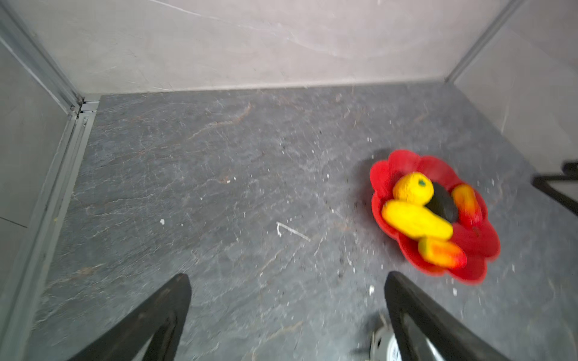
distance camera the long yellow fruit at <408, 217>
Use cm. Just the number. 38.0
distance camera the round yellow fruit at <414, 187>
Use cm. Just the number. 40.1
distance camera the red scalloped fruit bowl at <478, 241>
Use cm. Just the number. 39.4
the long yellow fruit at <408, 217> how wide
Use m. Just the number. 0.060
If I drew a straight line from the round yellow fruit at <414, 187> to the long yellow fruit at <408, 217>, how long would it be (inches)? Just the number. 2.4
